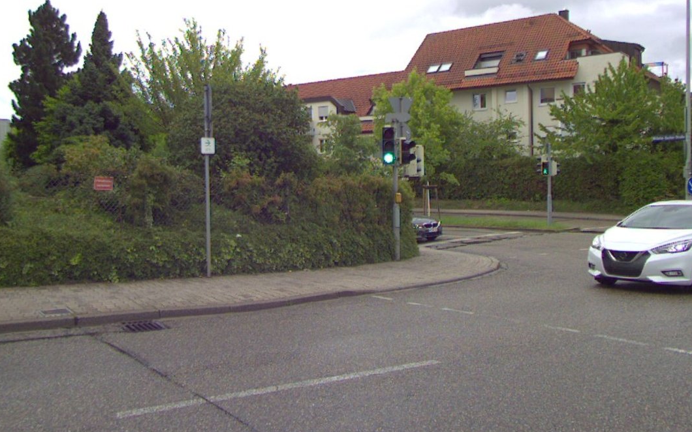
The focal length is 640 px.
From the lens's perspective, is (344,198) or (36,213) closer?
(36,213)

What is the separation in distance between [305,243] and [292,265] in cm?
54

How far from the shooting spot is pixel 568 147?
45.2m

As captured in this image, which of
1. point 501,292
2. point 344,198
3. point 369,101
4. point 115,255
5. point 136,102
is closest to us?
point 115,255

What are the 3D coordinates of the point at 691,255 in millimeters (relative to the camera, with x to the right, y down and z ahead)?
(5438, 576, 11120)

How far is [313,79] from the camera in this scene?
2588 inches

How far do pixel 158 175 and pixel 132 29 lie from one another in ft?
25.5

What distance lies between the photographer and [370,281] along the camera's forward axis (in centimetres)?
1071

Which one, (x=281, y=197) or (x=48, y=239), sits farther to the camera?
(x=281, y=197)

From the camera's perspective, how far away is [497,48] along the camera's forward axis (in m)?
52.1

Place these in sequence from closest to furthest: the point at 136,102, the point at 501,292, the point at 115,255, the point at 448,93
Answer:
1. the point at 115,255
2. the point at 501,292
3. the point at 136,102
4. the point at 448,93

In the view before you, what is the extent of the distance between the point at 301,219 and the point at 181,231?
2.80m

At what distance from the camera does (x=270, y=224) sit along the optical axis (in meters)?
11.8

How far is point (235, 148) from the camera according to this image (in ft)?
41.1

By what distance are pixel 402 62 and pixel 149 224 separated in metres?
48.6

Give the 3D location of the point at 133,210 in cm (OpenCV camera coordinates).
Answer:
(-339, -8, 993)

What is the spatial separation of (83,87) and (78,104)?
2.13ft

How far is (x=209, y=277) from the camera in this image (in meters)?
10.1

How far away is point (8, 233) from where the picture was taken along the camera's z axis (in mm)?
8549

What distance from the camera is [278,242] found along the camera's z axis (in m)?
11.7

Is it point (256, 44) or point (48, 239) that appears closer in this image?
point (48, 239)

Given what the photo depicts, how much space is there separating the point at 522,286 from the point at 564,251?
7.88 metres

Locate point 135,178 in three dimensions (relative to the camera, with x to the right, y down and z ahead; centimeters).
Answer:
(-326, -55, 962)
